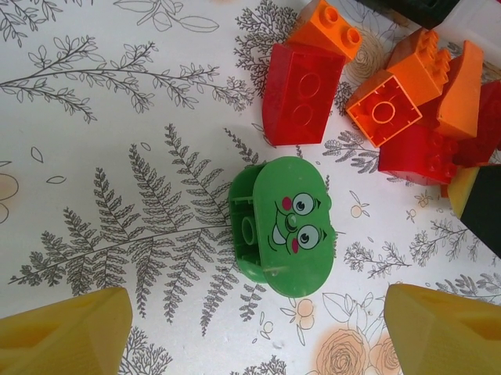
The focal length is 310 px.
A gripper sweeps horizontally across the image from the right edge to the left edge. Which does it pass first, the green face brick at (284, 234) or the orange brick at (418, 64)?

the orange brick

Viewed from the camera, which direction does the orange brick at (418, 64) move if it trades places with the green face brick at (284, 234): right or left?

left

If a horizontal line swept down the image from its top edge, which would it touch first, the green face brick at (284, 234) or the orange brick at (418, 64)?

the orange brick

